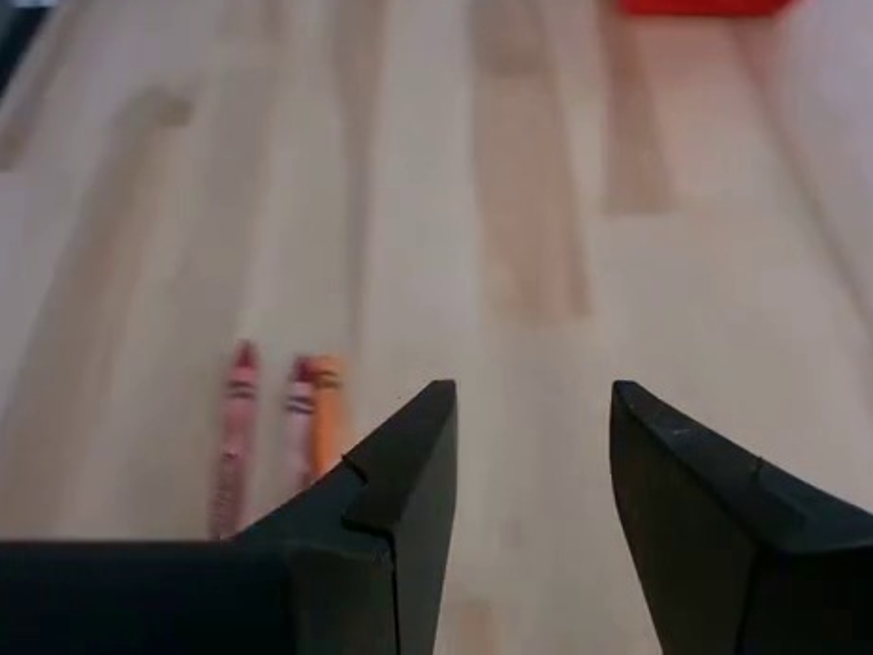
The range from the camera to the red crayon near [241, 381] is 8.2in.
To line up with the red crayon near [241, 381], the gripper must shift left.
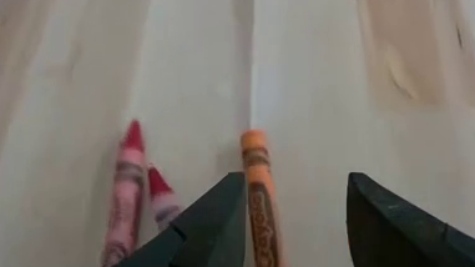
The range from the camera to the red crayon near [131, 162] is 5.2in.
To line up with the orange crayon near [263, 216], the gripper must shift left.
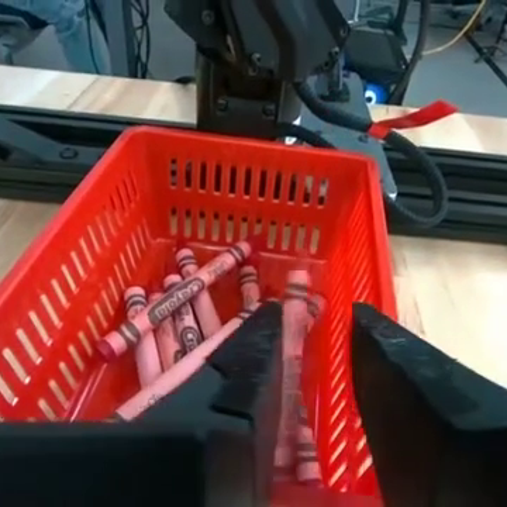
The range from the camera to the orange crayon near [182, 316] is 7.1in.
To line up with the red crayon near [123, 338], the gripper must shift left.
